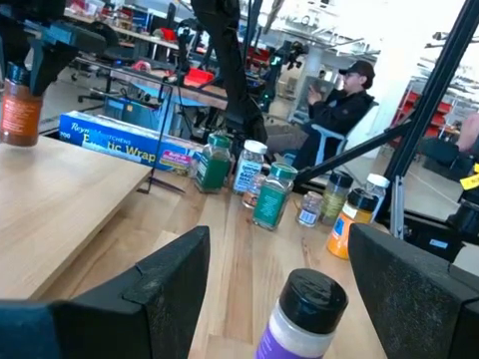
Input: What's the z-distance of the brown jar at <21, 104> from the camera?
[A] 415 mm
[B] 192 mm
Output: A
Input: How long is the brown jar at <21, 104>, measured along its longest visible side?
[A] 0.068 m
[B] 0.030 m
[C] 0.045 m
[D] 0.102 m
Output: D
